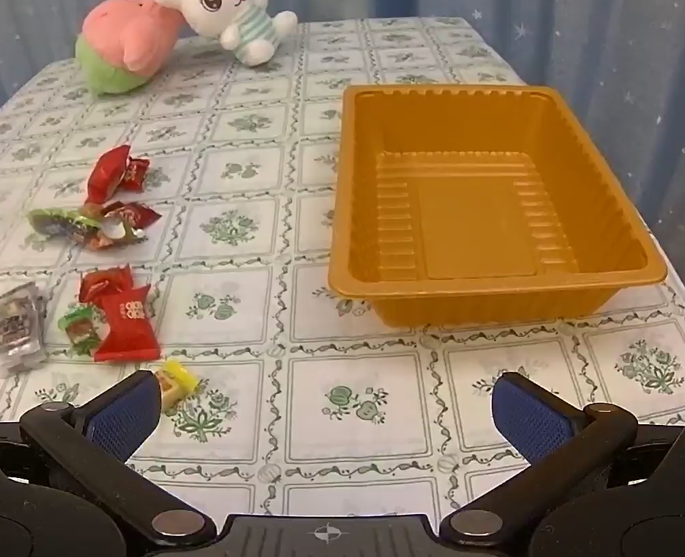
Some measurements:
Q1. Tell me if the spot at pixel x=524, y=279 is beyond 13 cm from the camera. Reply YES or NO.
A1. YES

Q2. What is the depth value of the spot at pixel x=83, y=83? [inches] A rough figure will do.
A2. approx. 28 in

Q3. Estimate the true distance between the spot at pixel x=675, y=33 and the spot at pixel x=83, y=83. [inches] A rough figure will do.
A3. approx. 40 in

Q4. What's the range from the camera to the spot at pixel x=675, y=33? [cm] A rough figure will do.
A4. approx. 69 cm

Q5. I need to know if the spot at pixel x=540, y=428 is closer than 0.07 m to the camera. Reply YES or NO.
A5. NO

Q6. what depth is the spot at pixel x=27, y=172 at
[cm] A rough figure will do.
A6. approx. 52 cm

